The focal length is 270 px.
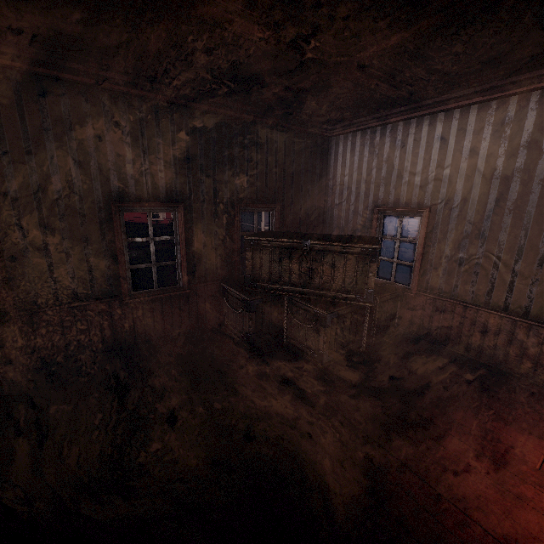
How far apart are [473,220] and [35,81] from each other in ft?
20.1

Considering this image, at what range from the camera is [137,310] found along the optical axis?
448 cm

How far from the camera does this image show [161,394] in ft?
11.0

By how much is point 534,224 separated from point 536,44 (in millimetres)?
2015

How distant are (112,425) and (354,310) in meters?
3.39

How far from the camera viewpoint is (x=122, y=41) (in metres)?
2.88

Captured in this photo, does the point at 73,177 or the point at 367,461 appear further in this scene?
the point at 73,177

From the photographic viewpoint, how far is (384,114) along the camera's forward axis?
4.91 m

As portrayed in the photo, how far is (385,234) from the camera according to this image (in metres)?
52.5

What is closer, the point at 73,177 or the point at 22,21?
the point at 22,21

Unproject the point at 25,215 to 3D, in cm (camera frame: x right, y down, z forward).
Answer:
(-315, -72, 347)

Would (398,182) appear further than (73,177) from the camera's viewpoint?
Yes

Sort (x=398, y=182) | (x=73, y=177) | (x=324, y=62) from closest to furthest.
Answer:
(x=324, y=62) < (x=73, y=177) < (x=398, y=182)

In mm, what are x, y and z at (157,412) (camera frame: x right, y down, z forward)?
(-1297, 1596, 3086)

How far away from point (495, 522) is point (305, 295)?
114 inches

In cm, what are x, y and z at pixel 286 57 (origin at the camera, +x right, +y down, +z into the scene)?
(17, -247, 312)

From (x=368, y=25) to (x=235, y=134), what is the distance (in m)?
2.78

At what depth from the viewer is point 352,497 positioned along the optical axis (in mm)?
2240

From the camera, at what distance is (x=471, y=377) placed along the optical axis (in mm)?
3834

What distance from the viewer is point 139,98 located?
3904 millimetres

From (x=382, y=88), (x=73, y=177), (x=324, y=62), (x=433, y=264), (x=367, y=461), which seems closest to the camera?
(x=367, y=461)

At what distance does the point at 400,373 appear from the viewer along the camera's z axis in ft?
12.8

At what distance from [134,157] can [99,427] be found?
139 inches
